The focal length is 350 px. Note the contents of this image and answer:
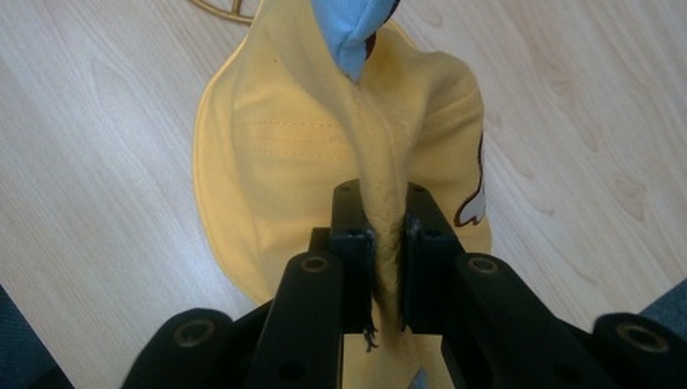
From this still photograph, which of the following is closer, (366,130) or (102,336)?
(366,130)

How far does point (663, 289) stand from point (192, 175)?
376 mm

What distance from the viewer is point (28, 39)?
0.756 feet

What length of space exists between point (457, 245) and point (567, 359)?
3.2 centimetres

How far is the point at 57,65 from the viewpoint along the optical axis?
0.762ft

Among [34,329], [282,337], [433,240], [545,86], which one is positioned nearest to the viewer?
[282,337]

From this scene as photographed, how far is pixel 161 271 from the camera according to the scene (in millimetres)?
241

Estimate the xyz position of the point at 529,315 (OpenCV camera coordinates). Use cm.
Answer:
(3.1, 2.0, 5.8)

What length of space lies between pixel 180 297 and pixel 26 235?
4.22 inches

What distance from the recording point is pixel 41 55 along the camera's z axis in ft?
0.759

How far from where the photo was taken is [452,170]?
0.461 ft

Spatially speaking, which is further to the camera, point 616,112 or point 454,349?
point 616,112

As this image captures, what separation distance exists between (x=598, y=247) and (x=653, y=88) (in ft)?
0.443

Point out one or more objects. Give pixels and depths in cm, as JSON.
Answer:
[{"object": "yellow hat", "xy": [341, 162], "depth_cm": 12.6}]

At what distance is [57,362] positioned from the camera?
23.4cm

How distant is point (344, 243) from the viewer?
0.080 m

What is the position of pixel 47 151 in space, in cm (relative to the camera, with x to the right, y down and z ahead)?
(-19.6, -2.9, 23.2)

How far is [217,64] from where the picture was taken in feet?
0.797
